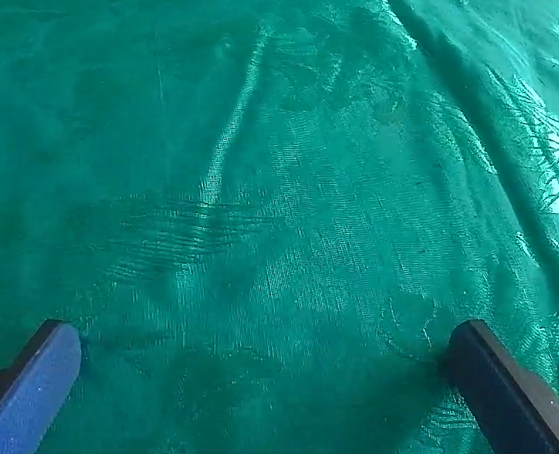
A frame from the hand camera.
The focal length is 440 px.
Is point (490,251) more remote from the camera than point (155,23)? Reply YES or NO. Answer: NO
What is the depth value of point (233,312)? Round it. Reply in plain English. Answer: About 0.12 m from the camera.
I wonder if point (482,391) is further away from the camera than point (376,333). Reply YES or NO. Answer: NO
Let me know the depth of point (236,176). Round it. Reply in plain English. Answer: That's 0.14 m.
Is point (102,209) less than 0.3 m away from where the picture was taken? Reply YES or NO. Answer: YES
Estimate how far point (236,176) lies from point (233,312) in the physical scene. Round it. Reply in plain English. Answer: My estimate is 0.05 m.
